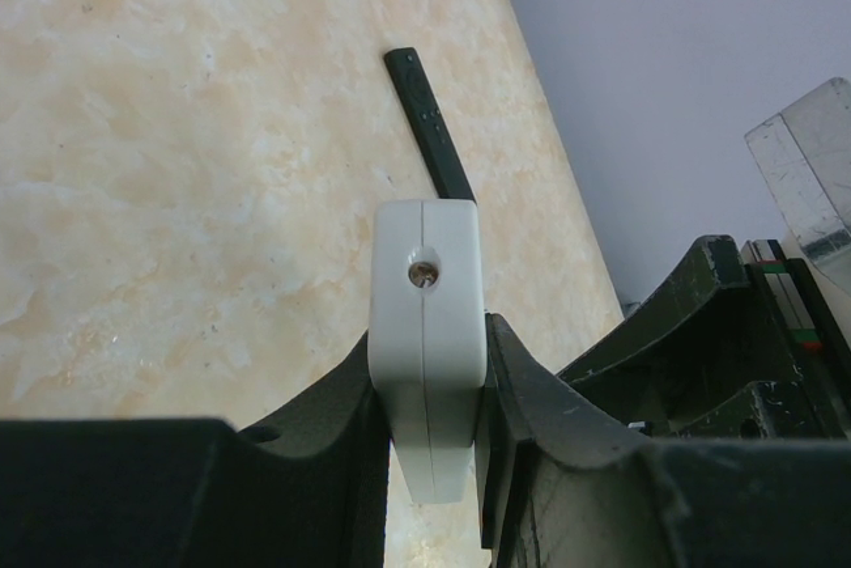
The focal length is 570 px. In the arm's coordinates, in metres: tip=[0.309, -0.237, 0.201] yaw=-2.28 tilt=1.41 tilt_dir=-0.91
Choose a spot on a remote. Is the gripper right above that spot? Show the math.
Remote: pixel (403, 63)
Where the gripper would land: (130, 407)
Error right in the picture ≈ 0.144 m
Error up in the picture ≈ 0.302 m
Picture right, in the arm's axes = (cos(yaw), sin(yaw)) = (cos(-2.28), sin(-2.28)) = (-0.651, -0.759)
Picture up, in the arm's axes = (-sin(yaw), cos(yaw)) = (0.759, -0.651)
Move = error right · picture right + error up · picture up = 0.144 · (-0.651, -0.759) + 0.302 · (0.759, -0.651) = (0.135, -0.306) m
New position = tip + move = (0.309, -0.237) + (0.135, -0.306) = (0.444, -0.543) m
Distance to move = √(0.135² + (-0.306)²) = 0.334 m
Lined up (within 0.02 m)? 0.334 ≥ 0.02, so no
